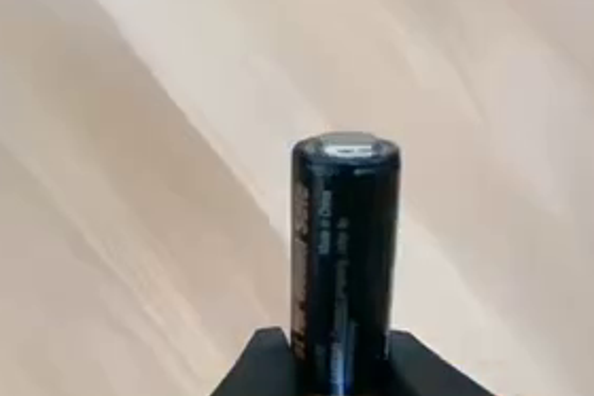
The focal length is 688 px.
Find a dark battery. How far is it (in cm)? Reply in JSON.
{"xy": [347, 284], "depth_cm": 8.6}
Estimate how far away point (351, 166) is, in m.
0.082
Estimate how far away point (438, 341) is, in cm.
26.4
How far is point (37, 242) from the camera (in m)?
0.305
